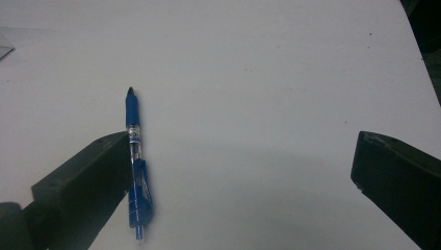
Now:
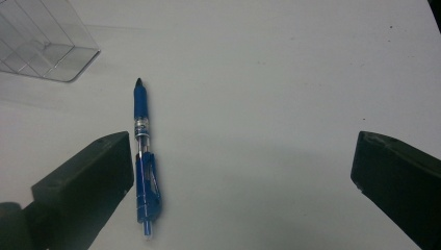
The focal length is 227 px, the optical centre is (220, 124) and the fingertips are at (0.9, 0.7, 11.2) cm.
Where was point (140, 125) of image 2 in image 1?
[132, 132]
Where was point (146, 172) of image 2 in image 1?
[137, 178]
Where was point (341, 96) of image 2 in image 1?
[326, 100]
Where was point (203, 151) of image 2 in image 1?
[194, 157]
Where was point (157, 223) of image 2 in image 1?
[149, 228]
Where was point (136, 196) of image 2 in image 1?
[128, 201]
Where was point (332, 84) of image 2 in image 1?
[317, 90]
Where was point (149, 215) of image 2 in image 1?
[140, 219]
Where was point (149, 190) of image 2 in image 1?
[140, 195]
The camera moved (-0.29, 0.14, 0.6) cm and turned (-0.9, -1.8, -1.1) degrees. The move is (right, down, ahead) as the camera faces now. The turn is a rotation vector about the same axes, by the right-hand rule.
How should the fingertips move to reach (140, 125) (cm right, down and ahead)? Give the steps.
Match in image 1: (132, 132)
Lens distortion: small
Without the rotation = (132, 132) rotated by (0.9, 1.8, 1.1) degrees = (140, 127)
Parallax in y = 127 - 125 = 2 px, too small to triangulate
Estimated depth ~ 18.6 cm
Right of the camera = (x - centre x) * depth / focal length = (140 - 220) * 18.6 / 227 = -6.6 cm
Down from the camera = (y - centre y) * depth / focal length = (125 - 124) * 18.6 / 227 = 0.1 cm
Offset = (right, down, depth) - fingertips = (-6.6, 0.1, 18.6) - (0.9, 0.7, 11.2) = (-7.5, -0.6, 7.4) cm
Between the fingers? no
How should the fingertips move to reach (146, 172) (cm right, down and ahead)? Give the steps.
Match in image 1: (137, 178)
Lens distortion: small
Without the rotation = (137, 178) rotated by (0.9, 1.8, 1.1) degrees = (144, 172)
Parallax in x = 144 - 146 = -2 px, too small to triangulate
Estimated depth ~ 16.4 cm
Right of the camera = (x - centre x) * depth / focal length = (146 - 220) * 16.4 / 227 = -5.3 cm
Down from the camera = (y - centre y) * depth / focal length = (172 - 124) * 16.4 / 227 = 3.5 cm
Offset = (right, down, depth) - fingertips = (-5.3, 3.5, 16.4) - (0.9, 0.7, 11.2) = (-6.2, 2.8, 5.2) cm
Between the fingers? no
